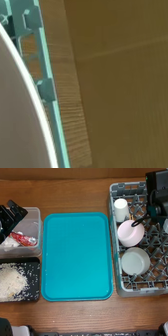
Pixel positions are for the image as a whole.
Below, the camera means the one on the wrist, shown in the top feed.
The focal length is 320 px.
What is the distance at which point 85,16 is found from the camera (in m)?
0.63

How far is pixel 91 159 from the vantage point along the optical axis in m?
0.62

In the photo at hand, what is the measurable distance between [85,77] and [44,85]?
0.24m

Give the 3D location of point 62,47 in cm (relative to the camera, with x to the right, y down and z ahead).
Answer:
(-4.2, -7.0, 61.2)

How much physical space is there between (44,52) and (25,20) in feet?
0.17

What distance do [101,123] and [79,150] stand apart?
6.5cm

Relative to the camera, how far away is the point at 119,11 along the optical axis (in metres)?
0.59

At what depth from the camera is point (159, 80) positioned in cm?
56.1

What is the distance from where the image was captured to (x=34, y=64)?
41.1 cm

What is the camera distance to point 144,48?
0.57 meters

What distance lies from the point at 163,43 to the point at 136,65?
0.195 ft

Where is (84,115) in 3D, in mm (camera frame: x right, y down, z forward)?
(-1, 61, 630)

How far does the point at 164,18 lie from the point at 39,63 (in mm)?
260

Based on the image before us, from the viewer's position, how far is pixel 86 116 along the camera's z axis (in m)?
0.63

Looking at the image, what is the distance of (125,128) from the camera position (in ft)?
1.95

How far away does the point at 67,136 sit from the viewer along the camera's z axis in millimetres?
574

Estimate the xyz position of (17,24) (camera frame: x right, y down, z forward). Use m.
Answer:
(-0.086, -0.077, 0.408)

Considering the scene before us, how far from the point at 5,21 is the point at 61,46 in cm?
21.0
